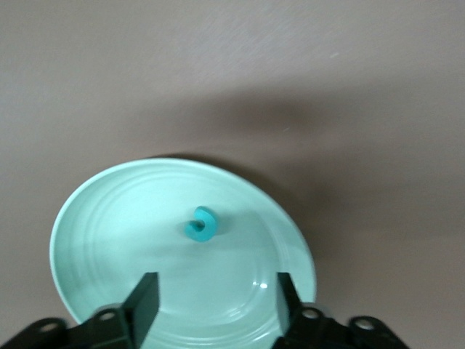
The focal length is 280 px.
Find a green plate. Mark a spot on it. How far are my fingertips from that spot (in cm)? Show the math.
Where the fingertips would meet: pixel (217, 284), depth ≈ 16.4 cm
Green plate: pixel (118, 228), depth ≈ 21.5 cm
Forward = object depth − fingertip depth = 21.5 − 16.4 = 5.1 cm
Right of the fingertips ≈ -7.8 cm
Down from the fingertips ≈ -2.3 cm
Total distance = √(forward² + right² + down²) = √(5.1² + (-7.8)² + (-2.3)²) = 9.6 cm
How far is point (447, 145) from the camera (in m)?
0.18
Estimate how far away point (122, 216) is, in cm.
20.9
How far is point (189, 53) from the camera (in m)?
0.17
